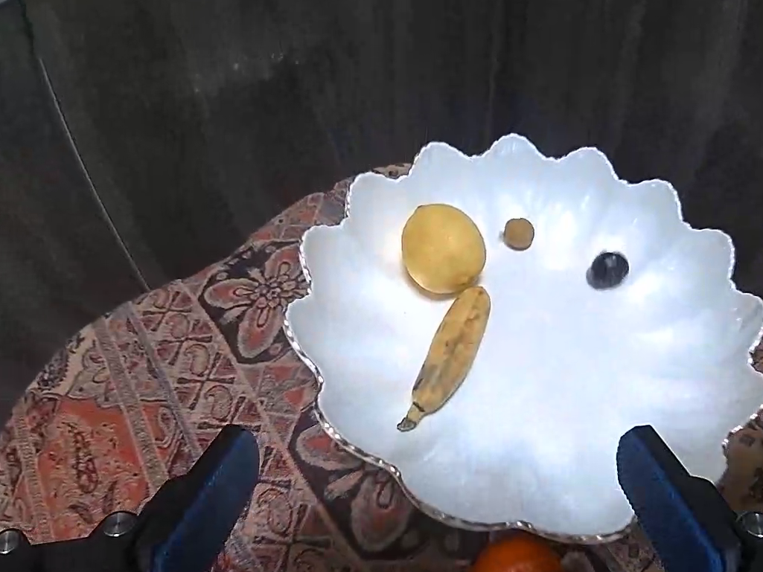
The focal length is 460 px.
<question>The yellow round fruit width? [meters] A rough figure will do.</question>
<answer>0.05 m.</answer>
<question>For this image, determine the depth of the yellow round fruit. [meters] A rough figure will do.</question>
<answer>0.29 m.</answer>
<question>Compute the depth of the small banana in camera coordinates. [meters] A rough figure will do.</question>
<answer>0.26 m.</answer>
